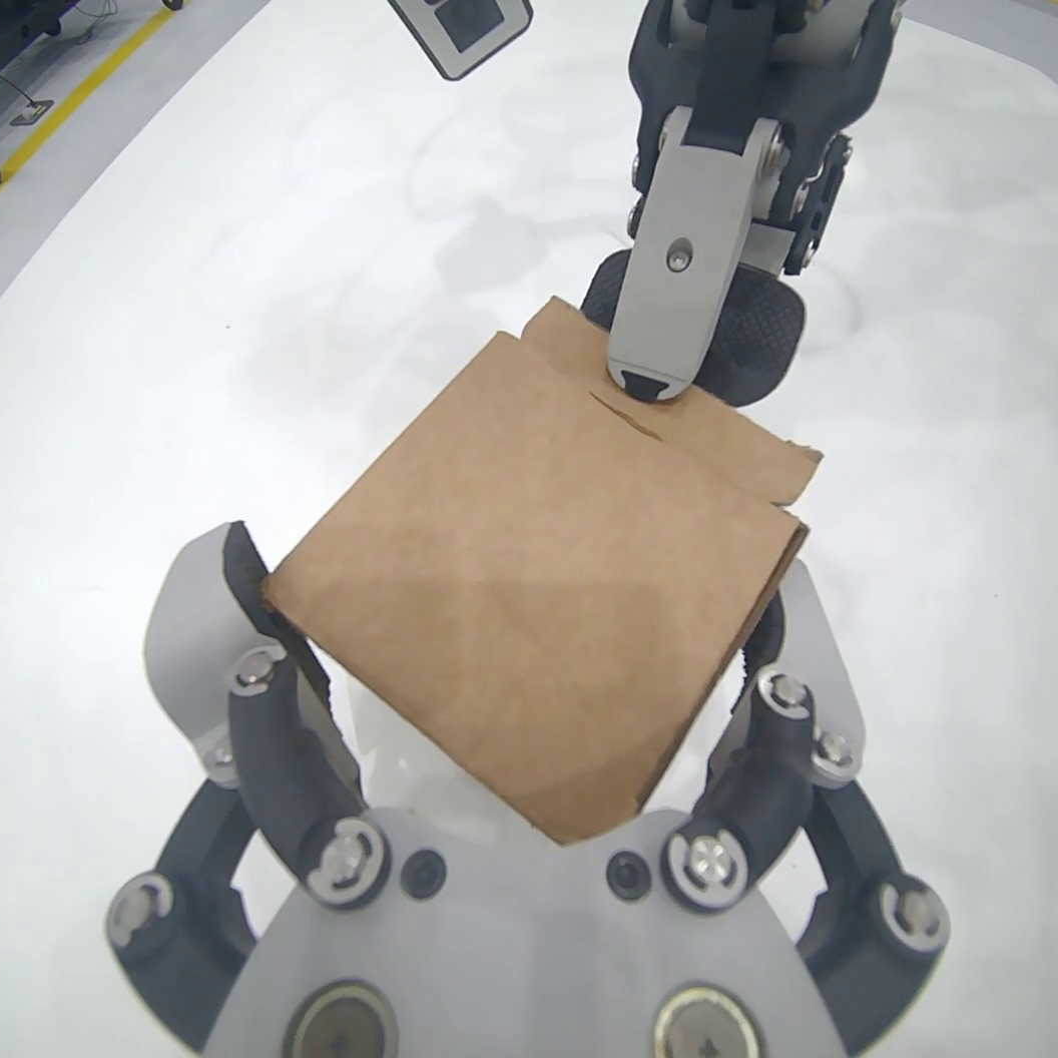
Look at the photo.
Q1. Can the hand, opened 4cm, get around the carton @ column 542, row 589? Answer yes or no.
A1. No.

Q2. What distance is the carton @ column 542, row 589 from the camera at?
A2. 9.6cm.

